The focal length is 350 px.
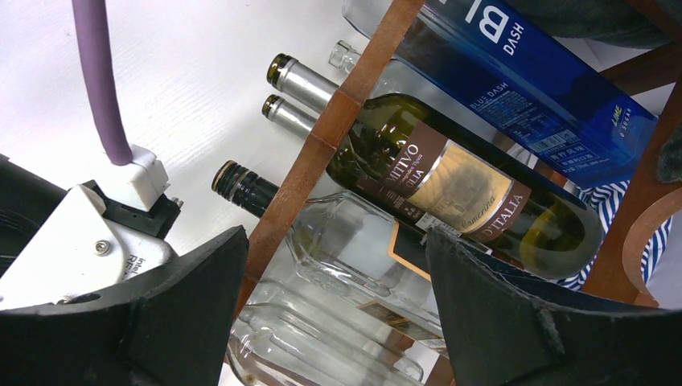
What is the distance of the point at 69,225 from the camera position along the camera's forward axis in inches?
6.40

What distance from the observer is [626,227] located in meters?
0.230

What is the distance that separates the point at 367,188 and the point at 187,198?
220mm

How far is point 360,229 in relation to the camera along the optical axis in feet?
0.864

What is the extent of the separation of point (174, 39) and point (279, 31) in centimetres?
12.3

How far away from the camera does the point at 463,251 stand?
109 millimetres

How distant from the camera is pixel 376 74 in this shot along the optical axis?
0.633 feet

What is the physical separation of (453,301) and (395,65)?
0.785 ft

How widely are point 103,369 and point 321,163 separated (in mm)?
127

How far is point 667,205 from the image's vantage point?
0.222 m

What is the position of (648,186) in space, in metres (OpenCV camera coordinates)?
(0.208, -0.005, 0.232)

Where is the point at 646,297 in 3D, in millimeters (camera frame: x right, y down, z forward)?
(179, 60, 201)

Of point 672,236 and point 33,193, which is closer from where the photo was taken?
point 33,193

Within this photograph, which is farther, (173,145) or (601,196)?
(173,145)

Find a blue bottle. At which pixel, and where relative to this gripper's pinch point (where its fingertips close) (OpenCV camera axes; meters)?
(515,72), offset (0.134, -0.108, 0.110)

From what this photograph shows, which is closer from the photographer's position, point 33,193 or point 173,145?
point 33,193

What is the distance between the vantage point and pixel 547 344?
62mm

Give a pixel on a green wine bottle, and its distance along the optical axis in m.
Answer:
(450, 178), 0.259 m

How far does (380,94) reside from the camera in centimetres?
30.0
